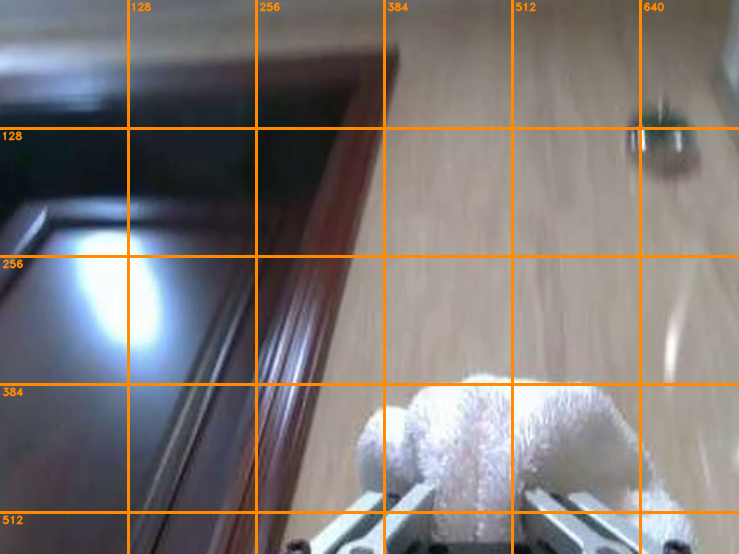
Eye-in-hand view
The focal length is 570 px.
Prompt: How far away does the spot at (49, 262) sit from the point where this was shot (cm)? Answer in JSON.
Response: {"result_cm": 105.4}

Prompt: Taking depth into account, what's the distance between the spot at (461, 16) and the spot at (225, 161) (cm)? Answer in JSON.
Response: {"result_cm": 51.7}

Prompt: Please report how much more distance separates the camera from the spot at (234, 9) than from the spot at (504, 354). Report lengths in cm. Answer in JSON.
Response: {"result_cm": 73.8}

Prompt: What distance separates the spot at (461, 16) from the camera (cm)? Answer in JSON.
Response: {"result_cm": 115.7}

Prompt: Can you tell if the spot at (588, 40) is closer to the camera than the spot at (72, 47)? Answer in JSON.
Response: {"result": true}

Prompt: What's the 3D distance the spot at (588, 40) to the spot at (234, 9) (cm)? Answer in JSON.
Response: {"result_cm": 78.3}

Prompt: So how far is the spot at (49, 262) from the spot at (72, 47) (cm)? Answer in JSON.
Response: {"result_cm": 49.9}

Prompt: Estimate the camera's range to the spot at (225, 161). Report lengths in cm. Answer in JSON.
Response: {"result_cm": 111.9}

